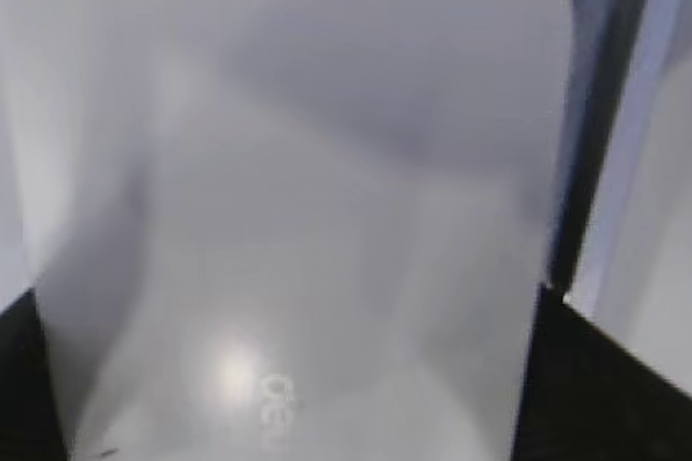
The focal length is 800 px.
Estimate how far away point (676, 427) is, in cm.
7.9
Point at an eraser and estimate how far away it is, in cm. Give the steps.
Location: (285, 157)
Edges: (26, 233), (548, 233)
Size in the image = 548 - 26 = 522 px
Real size ≈ 6.1 cm
Depth = focal length * real size / size in the image = 800 * 6.1 / 522 = 9.3 cm
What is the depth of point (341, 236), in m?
0.093
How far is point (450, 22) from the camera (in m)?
0.083
